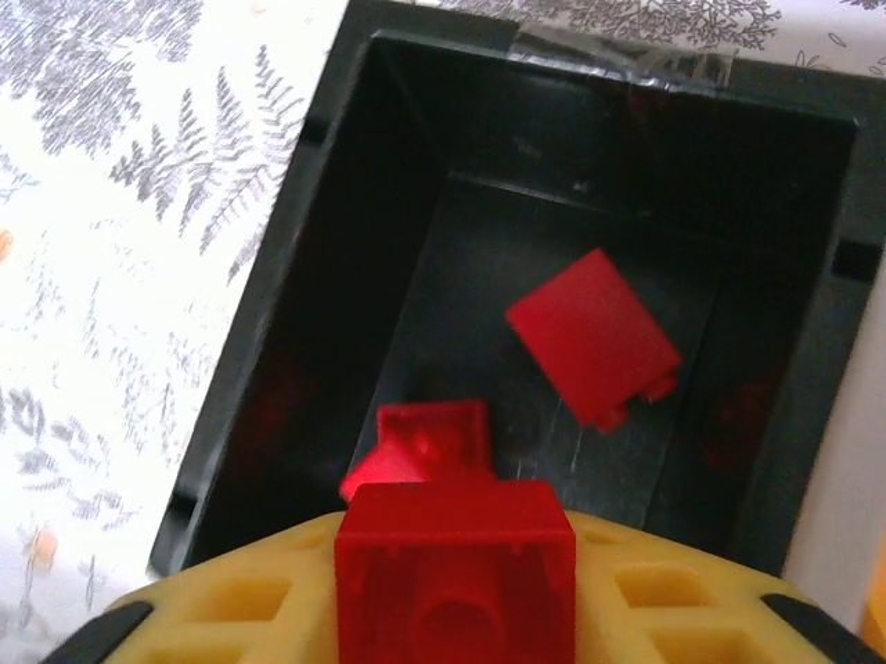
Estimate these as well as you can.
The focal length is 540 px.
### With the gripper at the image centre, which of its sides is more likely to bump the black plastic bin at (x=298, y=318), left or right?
left

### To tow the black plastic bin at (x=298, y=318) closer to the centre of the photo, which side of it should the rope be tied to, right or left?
right

